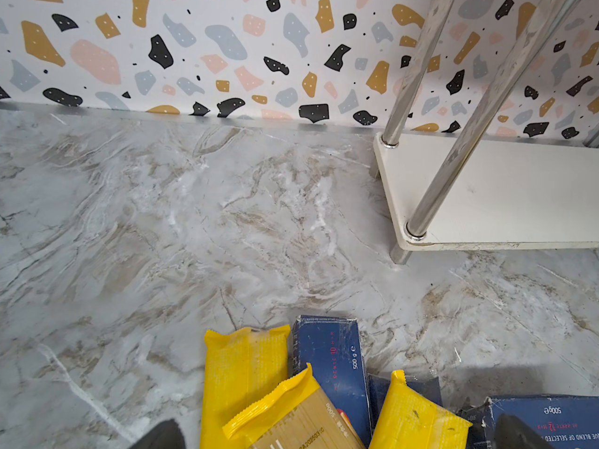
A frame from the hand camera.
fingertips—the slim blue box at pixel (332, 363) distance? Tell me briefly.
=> My estimate: 24.3 cm.
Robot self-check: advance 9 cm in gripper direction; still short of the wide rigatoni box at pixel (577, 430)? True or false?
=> True
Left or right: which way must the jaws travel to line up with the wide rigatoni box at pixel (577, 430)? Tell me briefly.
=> Easy: right.
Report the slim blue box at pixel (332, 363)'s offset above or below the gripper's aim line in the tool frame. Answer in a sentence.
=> You'd move 15.6 cm down.
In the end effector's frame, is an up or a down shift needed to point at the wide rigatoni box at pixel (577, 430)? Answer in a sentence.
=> Shift down.
